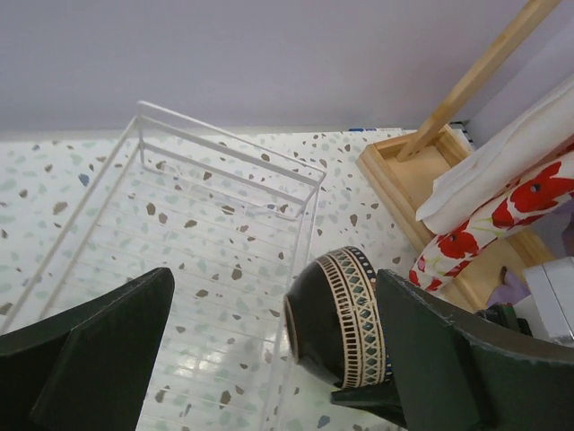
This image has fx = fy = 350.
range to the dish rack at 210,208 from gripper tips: 41 cm
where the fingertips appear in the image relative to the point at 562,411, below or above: above
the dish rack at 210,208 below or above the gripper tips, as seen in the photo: above
